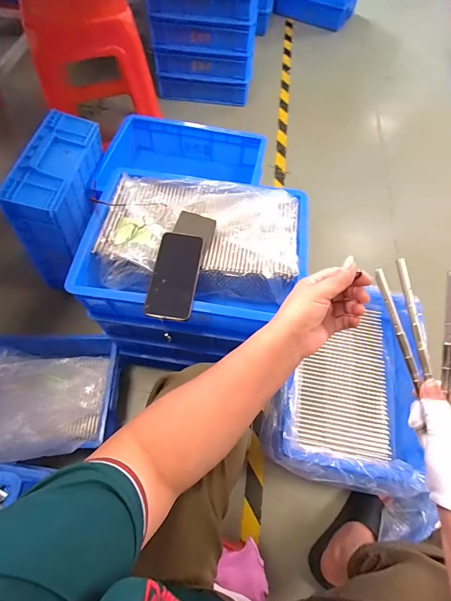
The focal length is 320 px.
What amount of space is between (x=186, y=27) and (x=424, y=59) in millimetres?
1293

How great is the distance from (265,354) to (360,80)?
1966 mm

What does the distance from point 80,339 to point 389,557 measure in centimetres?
73.8

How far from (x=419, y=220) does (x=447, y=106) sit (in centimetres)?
66.3

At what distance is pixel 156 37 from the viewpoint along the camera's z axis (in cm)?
122.6

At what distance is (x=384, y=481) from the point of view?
60.9cm

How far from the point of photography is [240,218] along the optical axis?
2.084ft

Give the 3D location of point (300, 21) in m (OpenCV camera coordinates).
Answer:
(0.413, -1.535, 1.768)

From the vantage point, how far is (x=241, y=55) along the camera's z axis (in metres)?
1.275

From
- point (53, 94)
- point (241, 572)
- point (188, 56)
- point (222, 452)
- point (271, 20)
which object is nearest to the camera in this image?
point (222, 452)

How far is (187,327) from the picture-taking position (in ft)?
2.131

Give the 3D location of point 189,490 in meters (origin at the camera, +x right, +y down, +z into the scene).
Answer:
(-0.041, 0.218, 0.368)

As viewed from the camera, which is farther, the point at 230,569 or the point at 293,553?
the point at 293,553

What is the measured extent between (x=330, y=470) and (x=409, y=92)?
1884mm

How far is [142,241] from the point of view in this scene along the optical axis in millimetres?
608

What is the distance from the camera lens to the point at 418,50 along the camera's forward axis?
67.02 inches

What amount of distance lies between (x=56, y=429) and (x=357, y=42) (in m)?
2.232

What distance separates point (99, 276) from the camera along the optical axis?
605 mm

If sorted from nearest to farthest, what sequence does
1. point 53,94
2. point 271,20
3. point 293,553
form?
point 293,553 → point 53,94 → point 271,20

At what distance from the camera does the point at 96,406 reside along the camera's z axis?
2.420 feet

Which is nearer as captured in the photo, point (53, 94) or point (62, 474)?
point (62, 474)

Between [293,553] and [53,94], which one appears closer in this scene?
[293,553]

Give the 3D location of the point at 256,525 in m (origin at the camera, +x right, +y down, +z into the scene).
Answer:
(0.069, 0.510, 0.728)
